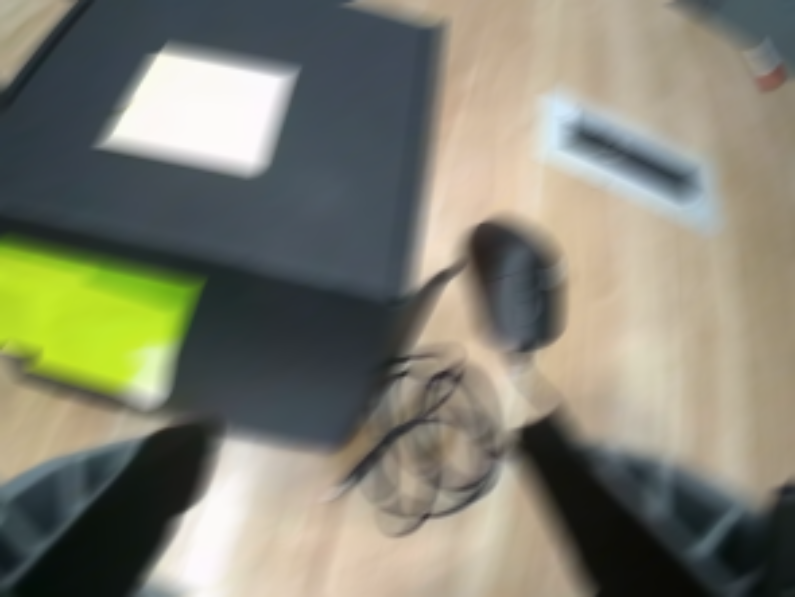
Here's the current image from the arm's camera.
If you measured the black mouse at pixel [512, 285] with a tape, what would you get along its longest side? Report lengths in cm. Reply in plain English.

A ruler laid along the black mouse at pixel [512, 285] would read about 11.6 cm.

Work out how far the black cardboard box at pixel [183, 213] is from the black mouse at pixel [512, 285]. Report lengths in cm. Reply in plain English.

The black mouse at pixel [512, 285] lies at a distance from the black cardboard box at pixel [183, 213] of about 25.9 cm.

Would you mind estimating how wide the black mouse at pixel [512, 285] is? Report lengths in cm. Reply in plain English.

Edge to edge, the black mouse at pixel [512, 285] spans 7.0 cm.

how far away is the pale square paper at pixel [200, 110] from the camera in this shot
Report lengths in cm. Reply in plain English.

Relative to the camera, the pale square paper at pixel [200, 110] sits at a depth of 22.4 cm.

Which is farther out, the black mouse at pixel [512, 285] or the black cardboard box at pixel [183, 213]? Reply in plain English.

Comparing how far the black mouse at pixel [512, 285] and the black cardboard box at pixel [183, 213] are from the camera, the farther is the black mouse.

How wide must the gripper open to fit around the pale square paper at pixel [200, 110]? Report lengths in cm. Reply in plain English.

In reality, the pale square paper at pixel [200, 110] is 7.7 cm wide.

